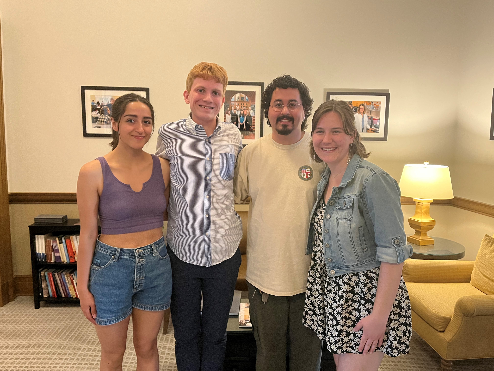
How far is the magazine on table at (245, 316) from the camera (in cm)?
207.8
